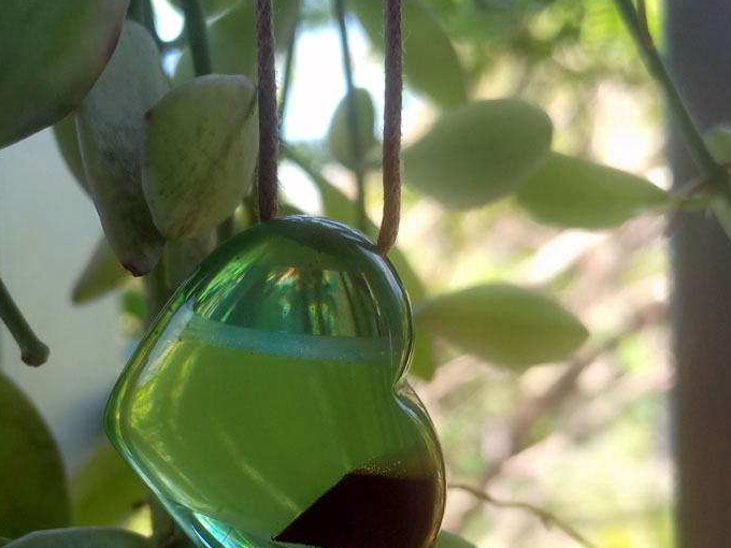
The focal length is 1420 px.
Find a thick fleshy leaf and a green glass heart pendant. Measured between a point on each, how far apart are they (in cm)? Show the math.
Thick fleshy leaf: at (123, 145), depth ≈ 11.9 cm
Green glass heart pendant: at (288, 417), depth ≈ 10.8 cm
Difference in the image plane ≈ 2.7 cm
Depth difference = 11.9 - 10.8 = 1.1 cm
Distance = √(difference in the image plane² + depth difference²) = √(2.7² + 1.1²) = 2.9 cm
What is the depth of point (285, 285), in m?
0.109
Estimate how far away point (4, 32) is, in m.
0.115
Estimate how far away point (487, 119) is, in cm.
15.8
